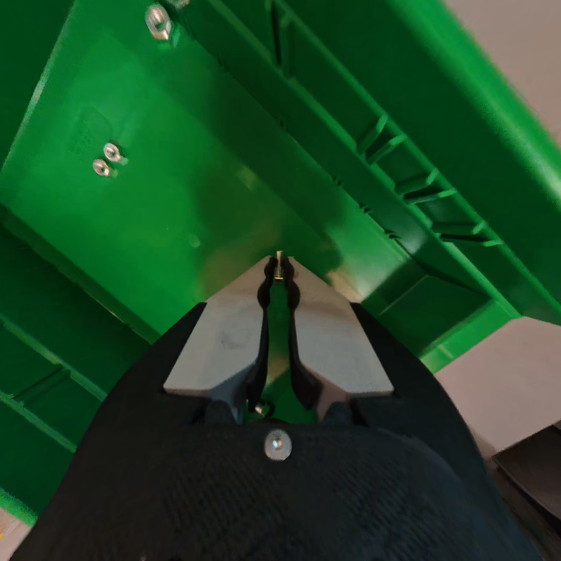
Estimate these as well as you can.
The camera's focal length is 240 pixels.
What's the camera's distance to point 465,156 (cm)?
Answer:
I'd estimate 6.1 centimetres.
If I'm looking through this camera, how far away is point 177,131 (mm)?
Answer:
I'd estimate 147 millimetres.
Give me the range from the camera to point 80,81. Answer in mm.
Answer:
About 145 millimetres from the camera.
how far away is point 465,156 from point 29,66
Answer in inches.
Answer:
About 9.1 inches apart.
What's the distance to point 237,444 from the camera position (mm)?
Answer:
50 millimetres from the camera.
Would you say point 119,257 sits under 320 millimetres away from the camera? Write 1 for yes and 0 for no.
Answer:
1
